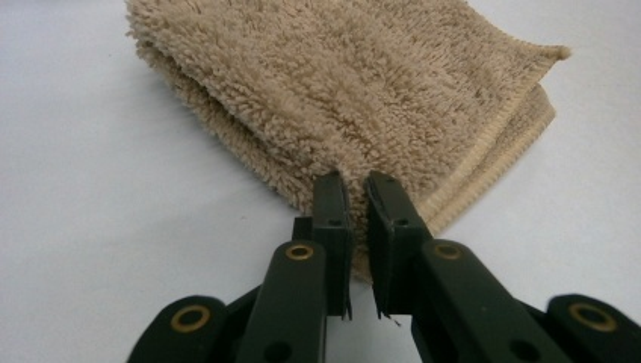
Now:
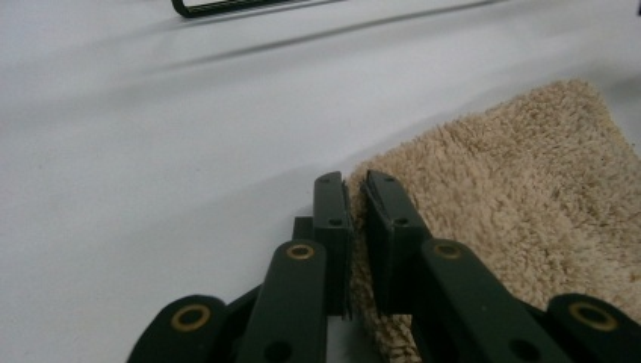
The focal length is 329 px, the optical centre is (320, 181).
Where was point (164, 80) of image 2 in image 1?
out of view
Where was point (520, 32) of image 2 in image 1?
out of view
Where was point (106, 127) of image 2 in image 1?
[28, 20]
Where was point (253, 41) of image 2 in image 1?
out of view
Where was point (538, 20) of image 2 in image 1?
out of view
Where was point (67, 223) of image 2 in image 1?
out of view
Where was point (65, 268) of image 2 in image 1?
out of view
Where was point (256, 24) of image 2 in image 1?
out of view
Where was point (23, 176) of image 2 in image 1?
out of view
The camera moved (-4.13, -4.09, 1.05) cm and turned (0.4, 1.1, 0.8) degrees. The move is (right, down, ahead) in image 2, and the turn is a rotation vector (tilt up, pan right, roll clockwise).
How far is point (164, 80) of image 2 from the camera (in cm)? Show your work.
Match in image 1: out of view, so can't triangulate
Depth ≈ 12.5 cm
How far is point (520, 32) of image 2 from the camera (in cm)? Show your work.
Match in image 1: out of view, so can't triangulate
Depth ≈ 18.1 cm
